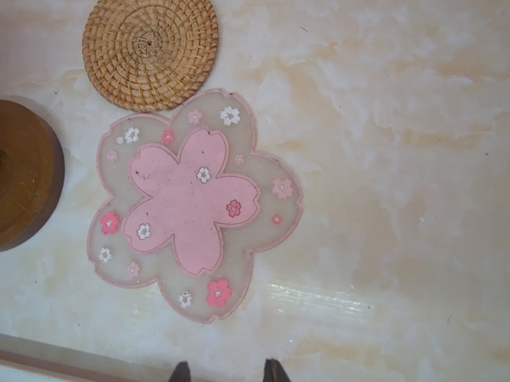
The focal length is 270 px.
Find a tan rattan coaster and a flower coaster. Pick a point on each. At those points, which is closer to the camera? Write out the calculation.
Tan rattan coaster: pixel (150, 32), depth ~ 21.6 cm
Flower coaster: pixel (204, 203), depth ~ 19.6 cm
Compare the depths: 19.6 < 21.6
Closer: flower coaster
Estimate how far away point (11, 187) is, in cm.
19.9
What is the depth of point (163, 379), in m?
0.181
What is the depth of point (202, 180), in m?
0.198
